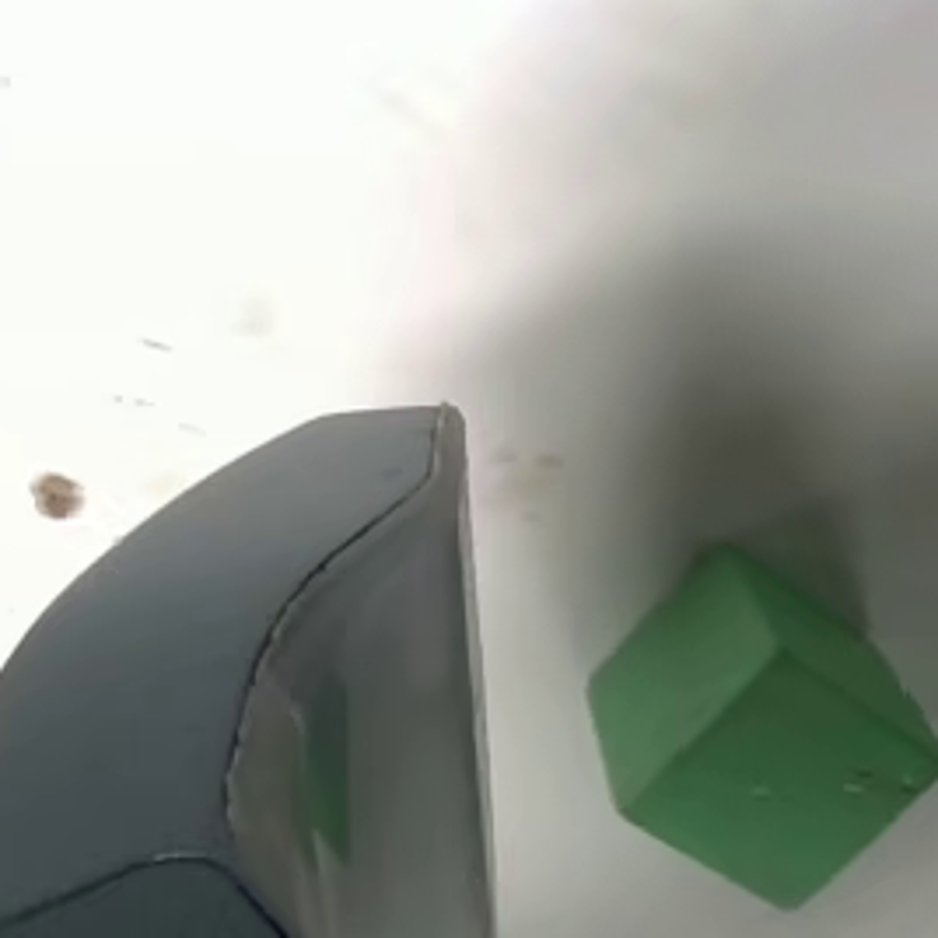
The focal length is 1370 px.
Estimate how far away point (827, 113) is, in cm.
21.4
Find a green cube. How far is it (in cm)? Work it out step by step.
Position in the image: (764, 740)
Opposite edges: (638, 630), (866, 842)
Size in pixels = sqrt((866 - 638)^2 + (842 - 630)^2) = 311 px
Physical size ≈ 5.3 cm
Distance = focal length * physical size / size in pixels = 1370 * 5.3 / 311 = 23.3 cm
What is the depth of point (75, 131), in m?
0.209
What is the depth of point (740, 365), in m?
0.233
